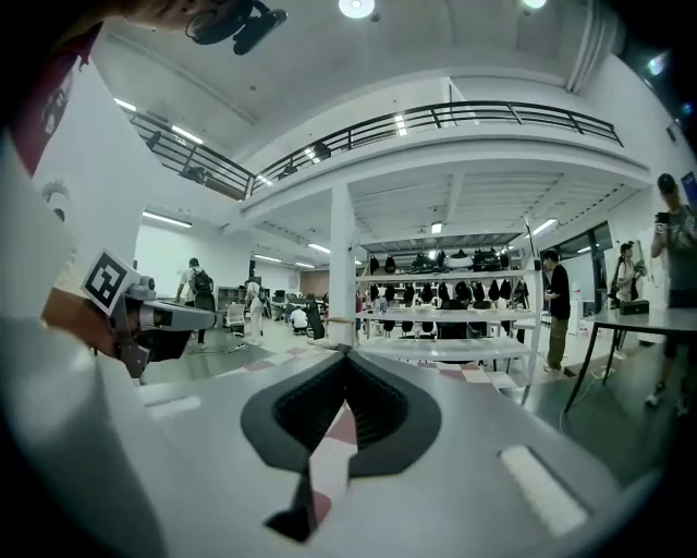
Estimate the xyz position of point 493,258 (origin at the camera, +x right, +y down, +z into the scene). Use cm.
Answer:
(140.1, -14.4, 128.7)

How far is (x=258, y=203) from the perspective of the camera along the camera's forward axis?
273.9 cm

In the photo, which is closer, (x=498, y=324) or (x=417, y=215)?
(x=498, y=324)

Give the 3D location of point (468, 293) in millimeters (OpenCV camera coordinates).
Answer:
(1483, 248, 1770)

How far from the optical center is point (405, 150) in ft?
5.21

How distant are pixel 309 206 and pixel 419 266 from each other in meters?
1.92

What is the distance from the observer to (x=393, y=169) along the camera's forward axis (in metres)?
1.65

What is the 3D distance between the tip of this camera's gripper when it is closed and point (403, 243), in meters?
1.89

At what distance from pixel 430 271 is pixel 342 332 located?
111.1 centimetres

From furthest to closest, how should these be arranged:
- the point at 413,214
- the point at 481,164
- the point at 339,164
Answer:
the point at 413,214
the point at 339,164
the point at 481,164

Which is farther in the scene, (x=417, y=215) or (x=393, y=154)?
(x=417, y=215)

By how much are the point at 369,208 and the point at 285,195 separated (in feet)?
5.00

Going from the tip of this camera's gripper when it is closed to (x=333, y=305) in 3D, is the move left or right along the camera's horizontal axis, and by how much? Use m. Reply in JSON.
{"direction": "left", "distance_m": 0.163}

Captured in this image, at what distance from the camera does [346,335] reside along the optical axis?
5.463 feet

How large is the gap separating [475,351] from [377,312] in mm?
1102

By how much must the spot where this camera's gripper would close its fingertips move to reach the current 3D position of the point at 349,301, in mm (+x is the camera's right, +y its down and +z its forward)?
(6, 248, 1668)

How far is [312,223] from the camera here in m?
3.68

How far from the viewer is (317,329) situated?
2465 millimetres

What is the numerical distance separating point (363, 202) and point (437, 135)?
63.70 inches

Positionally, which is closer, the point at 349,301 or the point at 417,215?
the point at 349,301

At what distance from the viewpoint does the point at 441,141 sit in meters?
1.37

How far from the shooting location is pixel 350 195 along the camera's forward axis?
2020 mm

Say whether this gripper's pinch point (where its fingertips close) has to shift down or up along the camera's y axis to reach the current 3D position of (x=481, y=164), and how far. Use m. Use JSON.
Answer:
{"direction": "up", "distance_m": 1.240}

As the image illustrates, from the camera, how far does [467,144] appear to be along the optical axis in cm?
127.7

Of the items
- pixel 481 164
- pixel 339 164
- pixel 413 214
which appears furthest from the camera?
pixel 413 214

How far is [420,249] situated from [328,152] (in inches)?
89.98

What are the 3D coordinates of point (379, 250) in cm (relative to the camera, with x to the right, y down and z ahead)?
(41.1, -32.0, 218.7)
